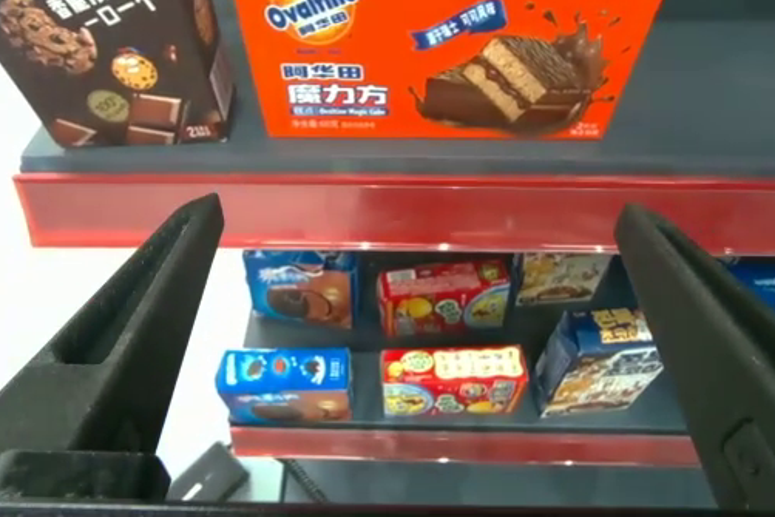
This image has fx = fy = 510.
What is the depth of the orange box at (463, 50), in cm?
20.5
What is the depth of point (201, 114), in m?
0.232
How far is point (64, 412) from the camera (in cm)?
7.1
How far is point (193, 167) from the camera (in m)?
0.236
